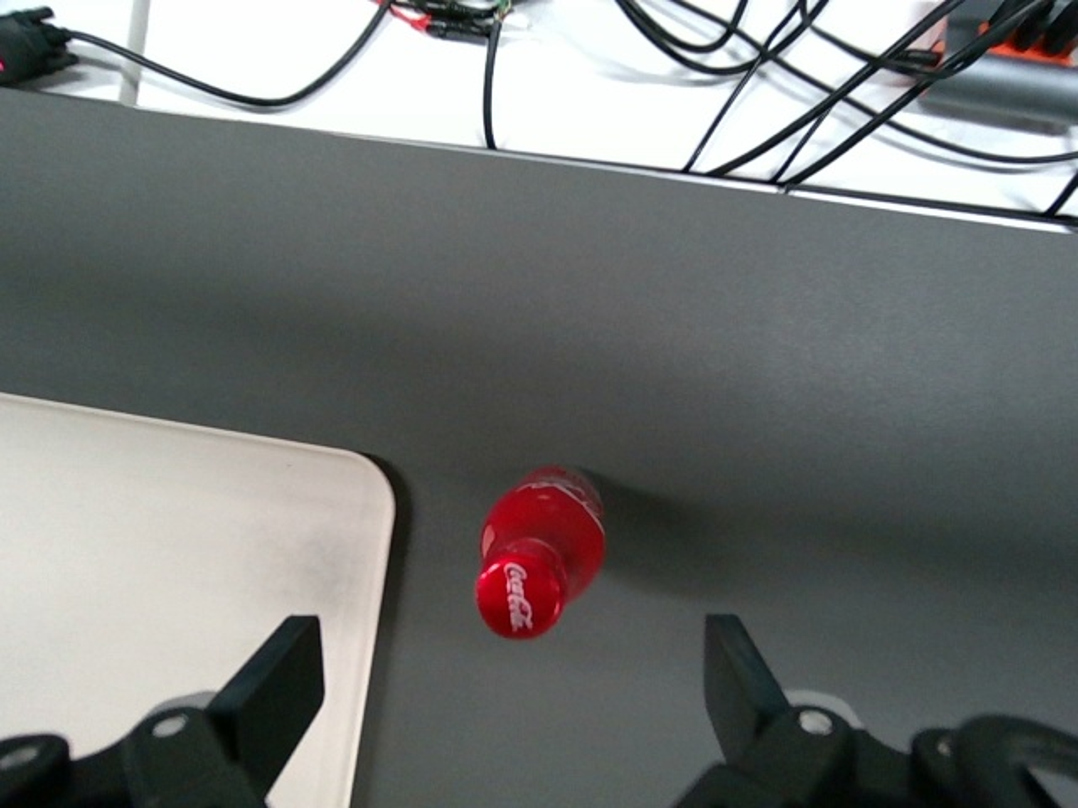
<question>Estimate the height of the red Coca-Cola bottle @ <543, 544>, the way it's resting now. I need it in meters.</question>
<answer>I'd say 0.182 meters.</answer>
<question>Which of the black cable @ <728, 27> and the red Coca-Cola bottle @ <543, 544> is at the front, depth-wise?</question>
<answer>The nearer one is the red Coca-Cola bottle.</answer>
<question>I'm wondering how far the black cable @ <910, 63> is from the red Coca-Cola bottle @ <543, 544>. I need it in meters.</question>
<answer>Estimated: 0.341 meters.</answer>
